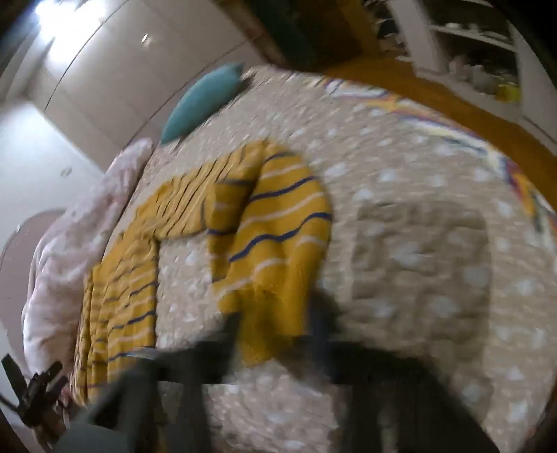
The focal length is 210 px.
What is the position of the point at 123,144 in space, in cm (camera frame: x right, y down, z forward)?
(-156.6, -99.2, 168.7)

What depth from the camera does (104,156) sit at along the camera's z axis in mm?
1660

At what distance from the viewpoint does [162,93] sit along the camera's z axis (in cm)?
151.8

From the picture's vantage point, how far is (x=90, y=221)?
2.202ft

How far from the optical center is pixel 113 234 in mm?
741

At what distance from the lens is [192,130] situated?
30.66 inches

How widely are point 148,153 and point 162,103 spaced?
902mm

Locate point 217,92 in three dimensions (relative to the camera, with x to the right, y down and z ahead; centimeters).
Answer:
(-21.7, -56.7, 67.5)

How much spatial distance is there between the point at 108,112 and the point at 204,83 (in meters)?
1.63

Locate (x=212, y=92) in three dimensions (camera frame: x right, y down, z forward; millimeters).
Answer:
(-237, -573, 678)

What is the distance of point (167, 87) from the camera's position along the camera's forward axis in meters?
1.49

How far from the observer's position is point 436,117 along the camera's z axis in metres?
0.18

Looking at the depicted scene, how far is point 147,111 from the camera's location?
5.213ft

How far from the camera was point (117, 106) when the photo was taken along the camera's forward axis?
4.531 ft
